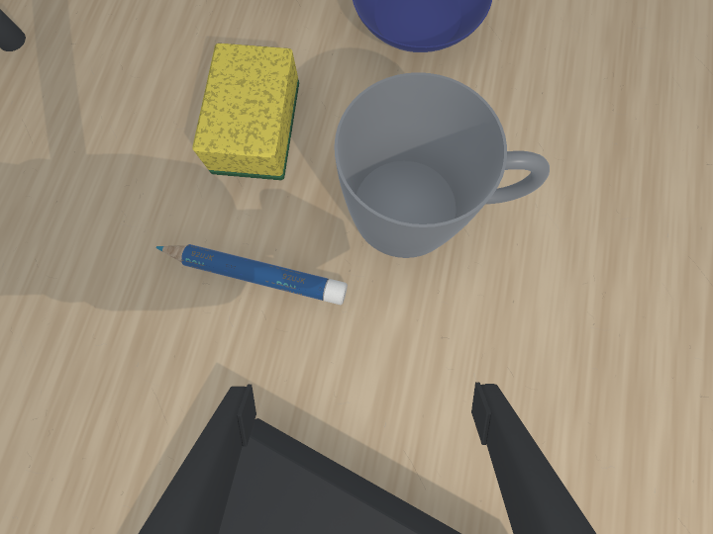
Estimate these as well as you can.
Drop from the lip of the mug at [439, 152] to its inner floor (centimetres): 8.2 cm
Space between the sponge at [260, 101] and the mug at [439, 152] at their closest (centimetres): 4.8 cm
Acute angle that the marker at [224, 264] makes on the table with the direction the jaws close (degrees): 15°
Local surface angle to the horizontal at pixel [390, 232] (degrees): 87°
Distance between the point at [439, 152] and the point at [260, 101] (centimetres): 12.5 cm
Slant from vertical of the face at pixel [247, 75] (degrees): 90°
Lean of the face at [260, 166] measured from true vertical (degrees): 0°
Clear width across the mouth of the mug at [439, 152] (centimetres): 8.7 cm
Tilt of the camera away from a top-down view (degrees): 14°
